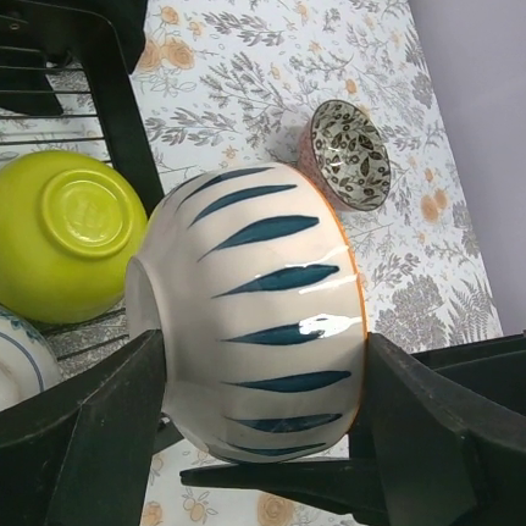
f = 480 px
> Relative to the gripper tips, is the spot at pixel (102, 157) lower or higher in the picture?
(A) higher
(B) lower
(A) higher
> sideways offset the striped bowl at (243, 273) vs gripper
left by 5 mm
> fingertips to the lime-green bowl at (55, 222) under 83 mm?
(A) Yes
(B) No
(B) No
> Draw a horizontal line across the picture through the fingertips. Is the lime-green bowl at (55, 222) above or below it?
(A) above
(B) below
(A) above
